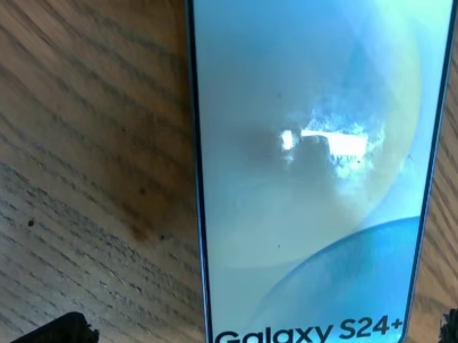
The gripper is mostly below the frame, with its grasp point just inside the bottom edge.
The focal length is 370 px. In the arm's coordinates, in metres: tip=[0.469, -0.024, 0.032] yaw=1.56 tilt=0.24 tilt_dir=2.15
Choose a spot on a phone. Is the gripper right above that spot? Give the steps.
Phone: pixel (319, 71)
Going straight down, the gripper lands at: (250, 276)
Gap right in the image ~ 0.020 m
Gap up in the image ~ 0.065 m
Image right, in the arm's axes = (cos(yaw), sin(yaw)) = (cos(1.56), sin(1.56)) = (0.011, 1.000)
Image up, in the arm's axes = (-sin(yaw), cos(yaw)) = (-1.000, 0.011)
Move = gap right * image right + gap up * image up = 0.020 * (0.011, 1.000) + 0.065 * (-1.000, 0.011) = (-0.065, 0.021) m
New position = tip + move = (0.469, -0.024) + (-0.065, 0.021) = (0.404, -0.003) m
Length of the move = sqrt((-0.065)**2 + 0.021**2) = 0.068 m
Lined up (within 0.02 m)? 0.068 >= 0.02, so no
